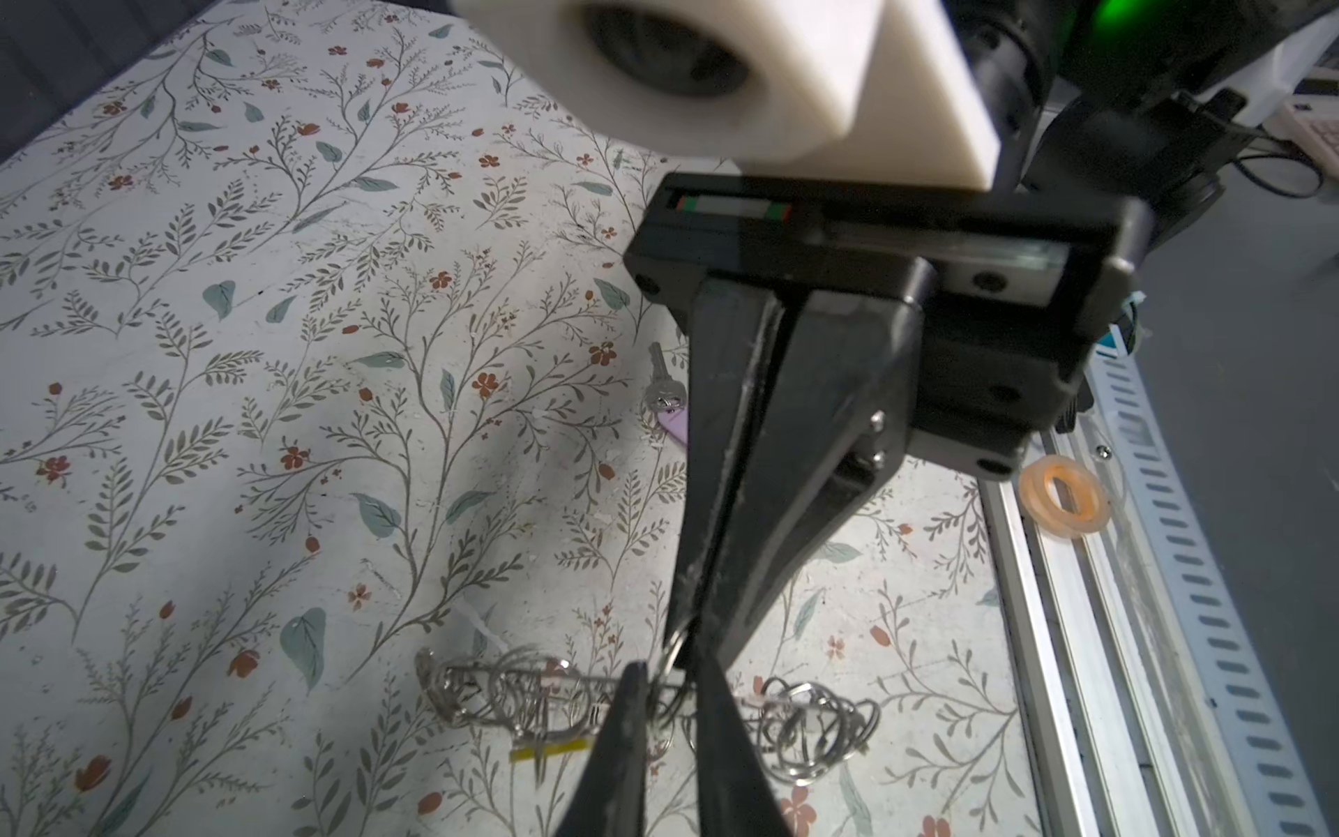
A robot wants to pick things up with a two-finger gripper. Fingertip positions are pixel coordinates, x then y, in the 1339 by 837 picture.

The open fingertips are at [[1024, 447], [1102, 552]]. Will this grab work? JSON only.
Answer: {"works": true}

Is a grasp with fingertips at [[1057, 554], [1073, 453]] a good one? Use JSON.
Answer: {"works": true}

